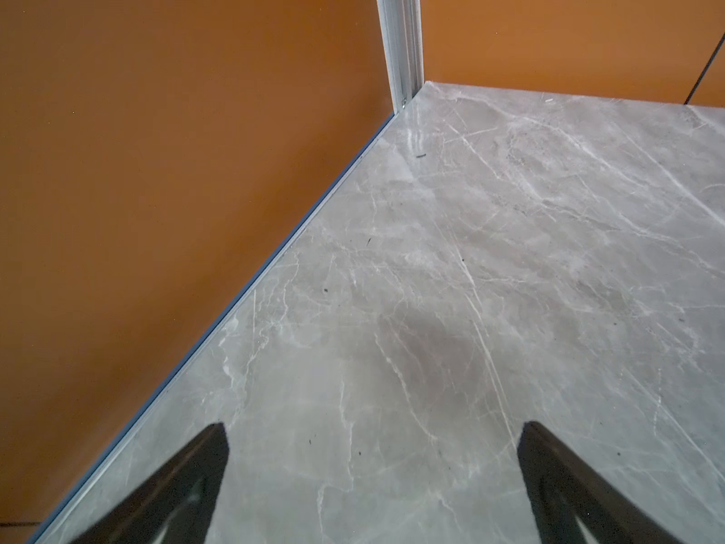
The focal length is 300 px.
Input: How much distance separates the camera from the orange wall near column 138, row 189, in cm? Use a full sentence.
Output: The orange wall near column 138, row 189 is at a depth of 24.2 cm.
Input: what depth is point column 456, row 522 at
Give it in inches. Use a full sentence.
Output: From the viewpoint of this photo, point column 456, row 522 is 6.9 in away.
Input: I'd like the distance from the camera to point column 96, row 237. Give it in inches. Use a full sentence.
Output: The estimated depth of point column 96, row 237 from the camera is 9.1 in.
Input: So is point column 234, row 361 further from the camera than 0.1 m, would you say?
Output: Yes
